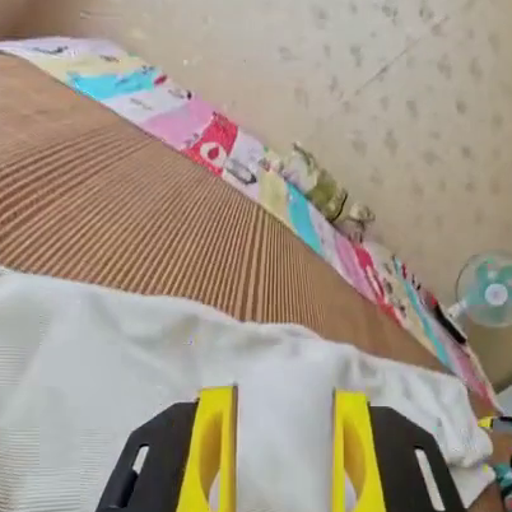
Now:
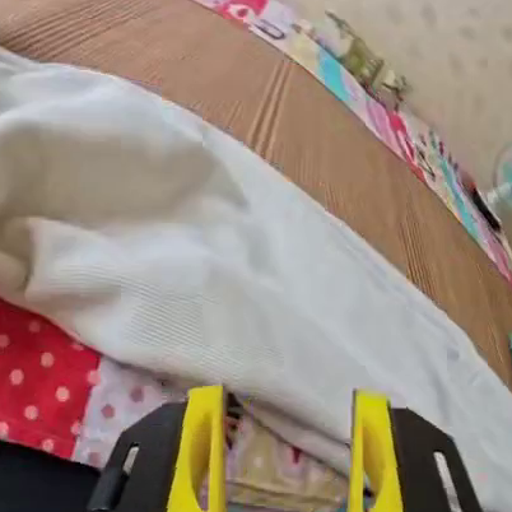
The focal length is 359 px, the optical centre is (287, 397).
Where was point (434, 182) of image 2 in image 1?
[405, 317]
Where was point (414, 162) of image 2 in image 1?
[385, 300]
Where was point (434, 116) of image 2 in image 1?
[397, 241]
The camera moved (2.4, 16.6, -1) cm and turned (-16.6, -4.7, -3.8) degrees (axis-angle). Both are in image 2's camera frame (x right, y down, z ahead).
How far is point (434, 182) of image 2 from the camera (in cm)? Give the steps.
Same point in image 1: (405, 317)
Lens distortion: too large to triangulate
Depth ~ 107.1 cm
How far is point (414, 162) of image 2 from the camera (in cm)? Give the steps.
Same point in image 1: (385, 300)
Lens distortion: too large to triangulate
Depth ~ 101.0 cm
